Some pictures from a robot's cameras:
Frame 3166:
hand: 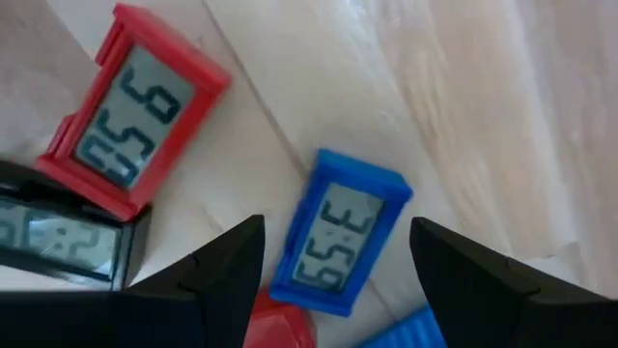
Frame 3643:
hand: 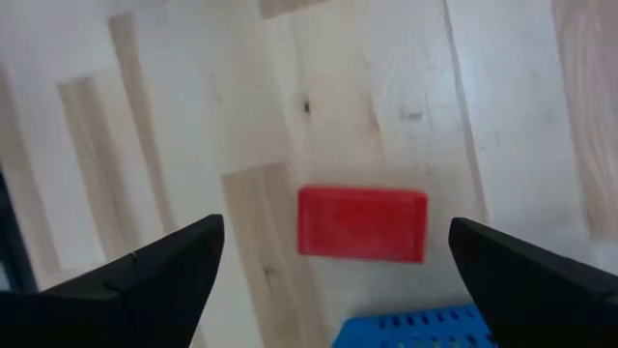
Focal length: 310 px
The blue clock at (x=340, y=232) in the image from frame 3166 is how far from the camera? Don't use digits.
twelve centimetres
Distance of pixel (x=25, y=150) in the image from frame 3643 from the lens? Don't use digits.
twenty centimetres
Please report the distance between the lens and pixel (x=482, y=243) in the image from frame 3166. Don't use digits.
fourteen centimetres
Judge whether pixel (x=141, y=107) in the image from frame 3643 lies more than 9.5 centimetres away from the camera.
yes
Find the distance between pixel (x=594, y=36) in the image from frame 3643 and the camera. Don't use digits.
fourteen centimetres
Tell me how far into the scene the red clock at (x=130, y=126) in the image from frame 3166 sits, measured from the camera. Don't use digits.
ten centimetres
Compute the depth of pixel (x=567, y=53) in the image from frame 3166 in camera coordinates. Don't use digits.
eleven centimetres
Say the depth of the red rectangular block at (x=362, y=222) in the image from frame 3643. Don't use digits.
fifteen centimetres
